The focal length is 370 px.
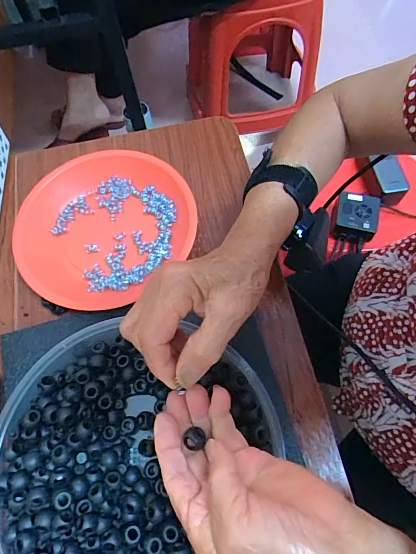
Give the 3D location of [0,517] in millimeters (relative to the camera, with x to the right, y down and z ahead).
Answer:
(-160, 186, 287)

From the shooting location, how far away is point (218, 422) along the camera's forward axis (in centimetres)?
26.5

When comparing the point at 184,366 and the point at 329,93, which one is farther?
the point at 329,93

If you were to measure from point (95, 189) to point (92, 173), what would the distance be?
0.019 m

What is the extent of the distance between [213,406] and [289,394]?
0.114 metres

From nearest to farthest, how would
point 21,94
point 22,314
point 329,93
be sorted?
point 329,93, point 22,314, point 21,94

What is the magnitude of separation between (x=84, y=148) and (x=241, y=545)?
0.467 meters

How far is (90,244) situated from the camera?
1.370ft

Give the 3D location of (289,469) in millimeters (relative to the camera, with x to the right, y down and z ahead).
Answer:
(53, 124, 241)

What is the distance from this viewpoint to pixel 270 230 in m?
0.288

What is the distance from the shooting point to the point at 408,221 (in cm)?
69.8

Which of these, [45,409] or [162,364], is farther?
[45,409]

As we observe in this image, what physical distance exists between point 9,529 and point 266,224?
307 millimetres

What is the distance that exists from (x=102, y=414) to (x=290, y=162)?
275 mm

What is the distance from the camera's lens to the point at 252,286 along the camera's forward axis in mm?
257

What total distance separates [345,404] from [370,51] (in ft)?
5.694

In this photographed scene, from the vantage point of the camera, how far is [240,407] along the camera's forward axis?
1.028 ft

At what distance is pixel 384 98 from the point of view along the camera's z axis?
30.1cm

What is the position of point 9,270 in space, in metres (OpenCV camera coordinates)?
(-0.228, -0.008, 0.426)

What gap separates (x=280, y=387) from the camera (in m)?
0.355

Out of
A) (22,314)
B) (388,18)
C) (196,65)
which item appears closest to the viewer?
(22,314)

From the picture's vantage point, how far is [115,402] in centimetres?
33.2

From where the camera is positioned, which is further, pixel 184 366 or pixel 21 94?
pixel 21 94
